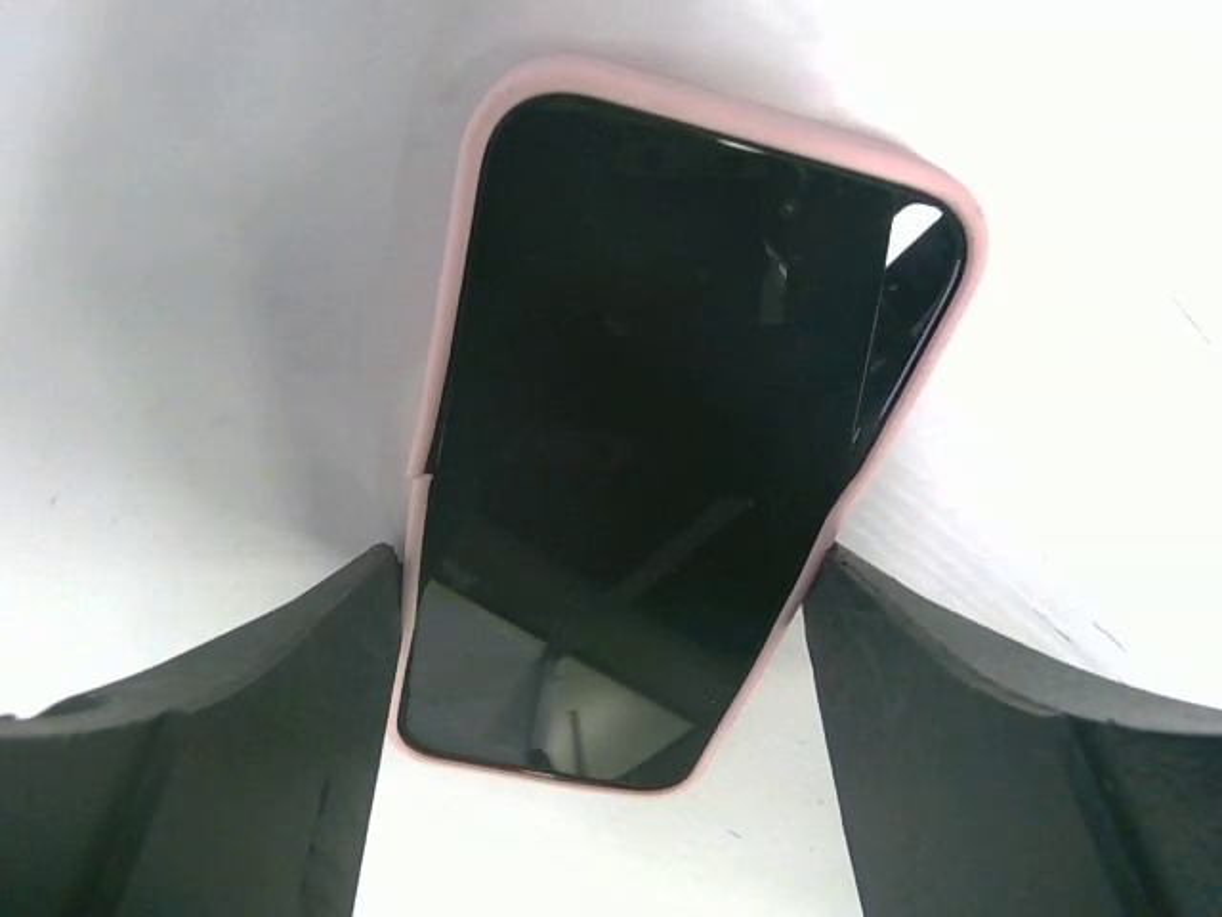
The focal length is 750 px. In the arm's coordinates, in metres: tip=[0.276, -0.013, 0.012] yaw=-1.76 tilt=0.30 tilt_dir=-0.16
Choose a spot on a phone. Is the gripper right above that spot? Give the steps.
Phone: pixel (707, 291)
Spot straight below the gripper: (606, 556)
Error right in the image ≈ 0.015 m
Error up in the image ≈ 0.059 m
Image right, in the arm's axes = (cos(yaw), sin(yaw)) = (cos(-1.76), sin(-1.76)) = (-0.188, -0.982)
Image up, in the arm's axes = (-sin(yaw), cos(yaw)) = (0.982, -0.188)
Move = error right × image right + error up × image up = 0.015 × (-0.188, -0.982) + 0.059 × (0.982, -0.188) = (0.055, -0.026) m
New position = tip + move = (0.276, -0.013) + (0.055, -0.026) = (0.331, -0.039) m
Distance to move = √(0.055² + (-0.026)²) = 0.061 m
Lined up (within 0.02 m)? 0.061 ≥ 0.02, so no
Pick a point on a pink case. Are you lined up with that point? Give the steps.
Pink case: pixel (863, 153)
Spot straight below the gripper: (606, 556)
Error right in the image ≈ 0.035 m
Error up in the image ≈ 0.077 m
Image right, in the arm's axes = (cos(yaw), sin(yaw)) = (cos(-1.76), sin(-1.76)) = (-0.188, -0.982)
Image up, in the arm's axes = (-sin(yaw), cos(yaw)) = (0.982, -0.188)
Move = error right × image right + error up × image up = 0.035 × (-0.188, -0.982) + 0.077 × (0.982, -0.188) = (0.069, -0.049) m
New position = tip + move = (0.276, -0.013) + (0.069, -0.049) = (0.345, -0.062) m
Distance to move = √(0.069² + (-0.049)²) = 0.085 m
Lined up (within 0.02 m)? 0.085 ≥ 0.02, so no
